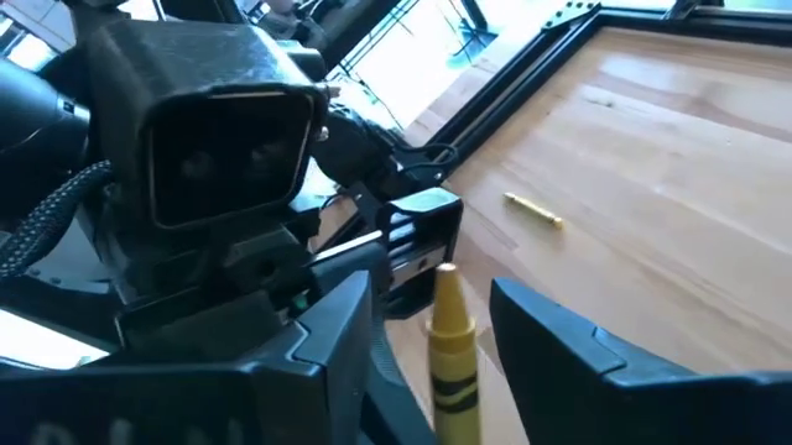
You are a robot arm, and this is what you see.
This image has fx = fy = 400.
fingertip-to-yellow crayon at pixel (521, 202) lateral offset:
right: 12 cm
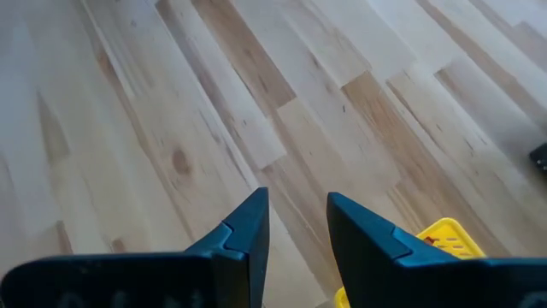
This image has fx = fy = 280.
fingertip-to-yellow tray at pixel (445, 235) lateral offset:
right: 12 cm
